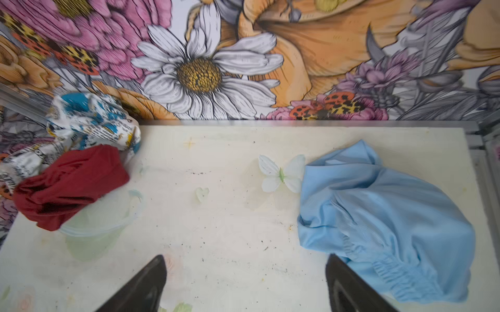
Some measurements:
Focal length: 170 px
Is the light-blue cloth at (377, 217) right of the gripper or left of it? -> Right.
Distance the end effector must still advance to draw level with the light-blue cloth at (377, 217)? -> 10.4 centimeters.
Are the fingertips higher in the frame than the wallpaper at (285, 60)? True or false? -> False.
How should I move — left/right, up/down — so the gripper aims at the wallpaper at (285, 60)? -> Right: 7.1 centimeters, then up: 10.2 centimeters.
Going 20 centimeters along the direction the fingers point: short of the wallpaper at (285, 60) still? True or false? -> True.
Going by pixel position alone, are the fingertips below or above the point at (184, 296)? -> Above.
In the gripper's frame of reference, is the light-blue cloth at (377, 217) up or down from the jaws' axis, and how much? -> Down: 6.6 centimeters.
